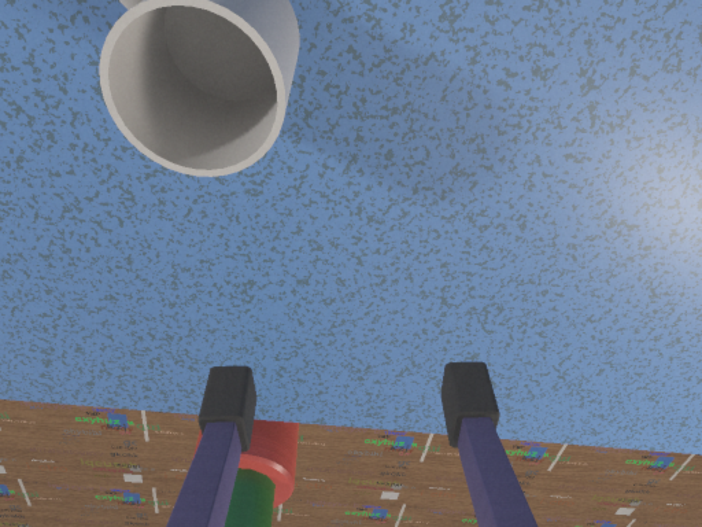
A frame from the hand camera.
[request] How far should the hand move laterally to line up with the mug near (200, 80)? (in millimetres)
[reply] 71 millimetres to the left
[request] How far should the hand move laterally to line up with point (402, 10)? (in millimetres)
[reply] 28 millimetres to the right
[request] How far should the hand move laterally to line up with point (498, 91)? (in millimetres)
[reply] 79 millimetres to the right
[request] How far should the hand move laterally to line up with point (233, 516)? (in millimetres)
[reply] 86 millimetres to the left
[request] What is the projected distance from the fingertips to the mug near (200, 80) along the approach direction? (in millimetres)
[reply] roughly 179 millimetres
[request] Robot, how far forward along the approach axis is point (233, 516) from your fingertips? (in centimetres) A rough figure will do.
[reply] roughly 11 centimetres
